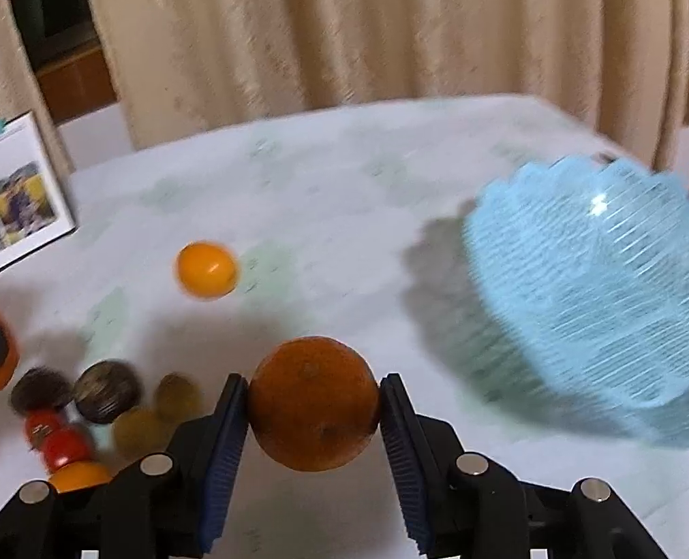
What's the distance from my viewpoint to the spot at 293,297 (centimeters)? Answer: Depth: 26.1 cm.
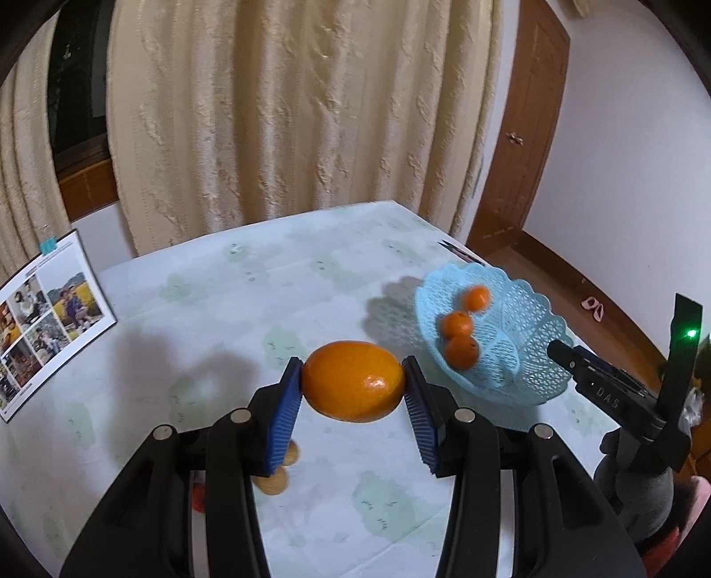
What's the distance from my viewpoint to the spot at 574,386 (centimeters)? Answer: Depth: 26.6 cm.
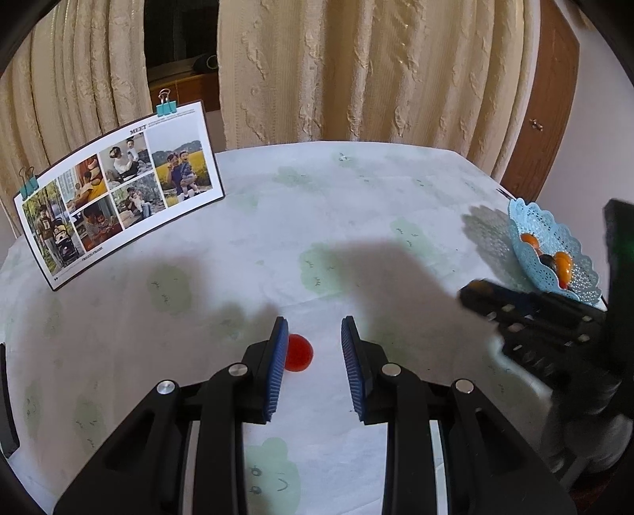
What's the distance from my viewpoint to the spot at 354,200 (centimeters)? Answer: Depth: 32.4 cm.
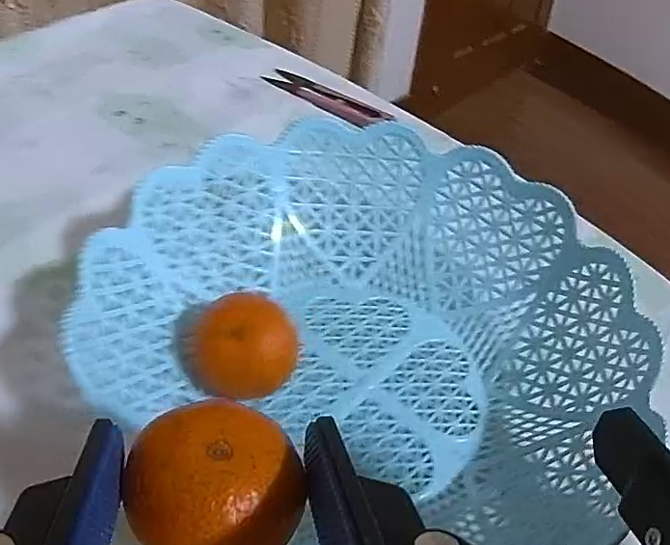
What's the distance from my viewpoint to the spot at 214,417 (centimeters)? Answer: Depth: 11.3 cm.
